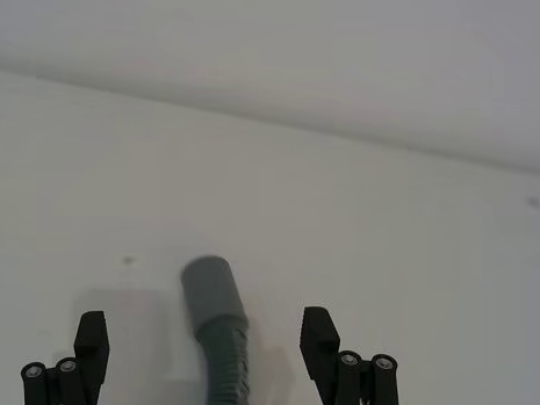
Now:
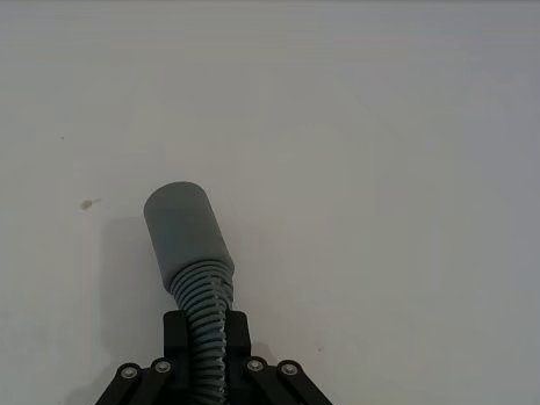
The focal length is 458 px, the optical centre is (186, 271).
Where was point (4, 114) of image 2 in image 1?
[71, 176]
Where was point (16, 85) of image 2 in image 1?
[85, 155]
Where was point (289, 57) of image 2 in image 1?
[311, 173]
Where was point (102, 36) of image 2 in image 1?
[161, 129]
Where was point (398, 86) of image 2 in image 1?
[395, 212]
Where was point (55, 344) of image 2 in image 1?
hidden
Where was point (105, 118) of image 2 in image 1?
[155, 195]
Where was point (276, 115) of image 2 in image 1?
[296, 218]
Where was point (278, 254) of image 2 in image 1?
[285, 330]
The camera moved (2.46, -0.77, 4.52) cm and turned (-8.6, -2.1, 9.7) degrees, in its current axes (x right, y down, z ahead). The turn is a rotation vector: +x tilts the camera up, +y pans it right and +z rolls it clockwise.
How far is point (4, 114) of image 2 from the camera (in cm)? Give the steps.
Match in image 1: (71, 176)
Lens distortion: small
With the camera's turn undone = (71, 176) rotated by (8.6, 2.1, -9.7) degrees = (64, 123)
Parallax in x = 64 - 4 = 60 px
Pixels from centre = 64 - 186 = -122 px
Depth = (focal length · move right - pixels from centre · move ahead) / parallax = (458 · 2.46 - (-122) · 4.52) / 60 = (1126.68 - (-551.44)) / 60 = 1678.12 / 60 = 28.0 cm
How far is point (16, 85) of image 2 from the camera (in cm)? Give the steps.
Match in image 1: (85, 155)
Lens distortion: small
With the camera's turn undone = (85, 155) rotated by (8.6, 2.1, -9.7) degrees = (73, 99)
Parallax in x = 73 - 16 = 57 px
Pixels from centre = 73 - 186 = -113 px
Depth = (focal length · move right - pixels from centre · move ahead) / parallax = (458 · 2.46 - (-113) · 4.52) / 57 = (1126.68 - (-510.76)) / 57 = 1637.44 / 57 = 28.7 cm
